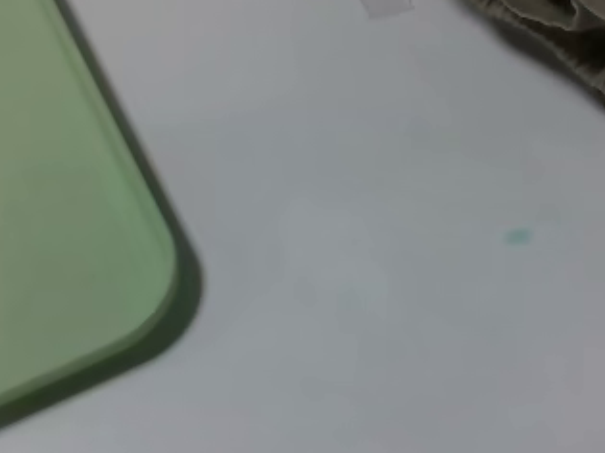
Operator: Please report the distance between the lens and point 239,361. Give it in inches. Number only.
Robot: 15.4
Operator: Please report the distance between the lens and point 191,64. Give it in inches. Number only.
Robot: 18.5
Operator: Please report the distance between the lens and point 498,143. Give it in inches. Number only.
Robot: 16.9
Operator: Please report the distance between the lens and point 377,252. Give it in inches. Number only.
Robot: 16.1
Operator: Please report the distance between the lens and point 477,35. Give it in inches. Number only.
Robot: 18.1
